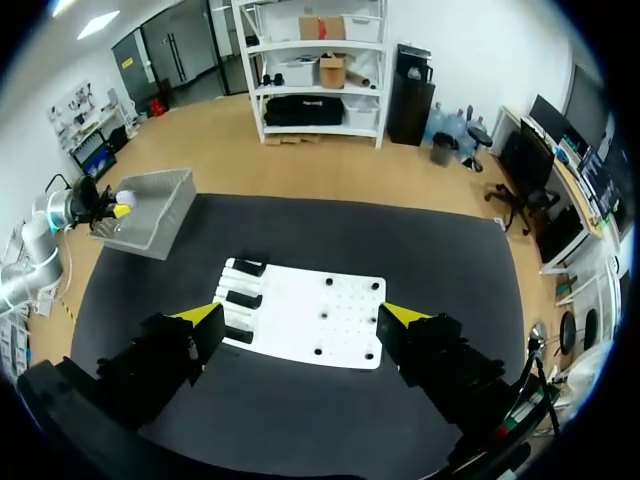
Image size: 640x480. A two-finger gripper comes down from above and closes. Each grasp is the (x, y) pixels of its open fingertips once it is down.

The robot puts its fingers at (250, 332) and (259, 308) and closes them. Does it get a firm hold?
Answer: No

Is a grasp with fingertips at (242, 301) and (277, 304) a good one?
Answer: No

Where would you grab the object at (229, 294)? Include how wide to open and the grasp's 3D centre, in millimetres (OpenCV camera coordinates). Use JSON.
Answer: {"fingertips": [[243, 313], [249, 291]], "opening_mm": 40, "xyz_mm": [-104, 118, 336]}

